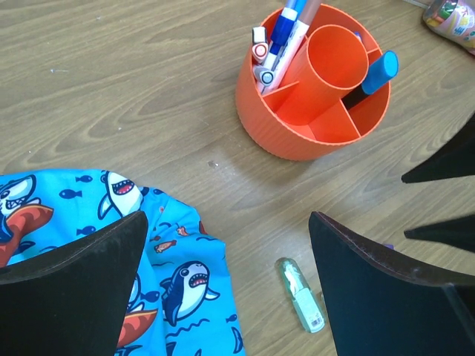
* **the blue cap located at [384, 68] grasp width:** 2cm
* **the blue cap located at [384, 68] z-depth:** 25cm
